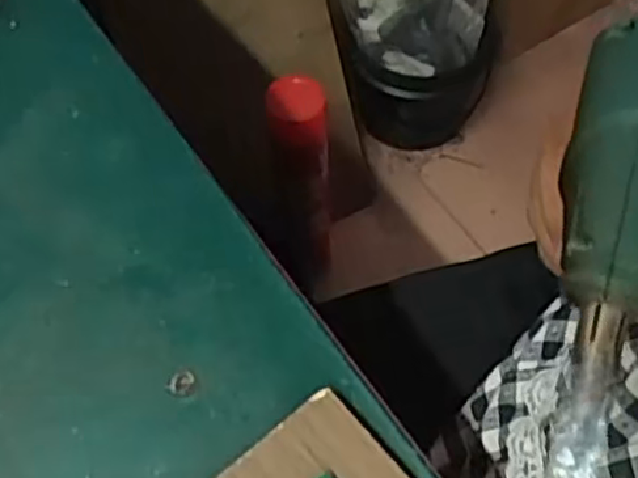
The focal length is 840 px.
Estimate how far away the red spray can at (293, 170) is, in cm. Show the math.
Edges: (296, 74), (302, 289)
Real span ≈ 25.9 cm
Span in pixels = √((302 − 296)² + (289 − 74)²) = 215 px
Depth = focal length × real span / span in pixels = 840 × 25.9 / 215 = 101.2 cm
